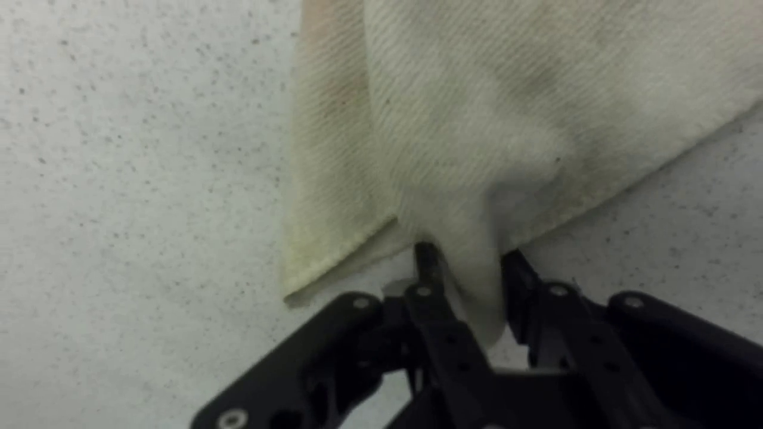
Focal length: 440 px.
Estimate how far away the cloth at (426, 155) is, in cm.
13.7
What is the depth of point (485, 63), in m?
0.124
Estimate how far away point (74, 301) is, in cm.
21.7
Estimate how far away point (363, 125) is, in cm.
14.1
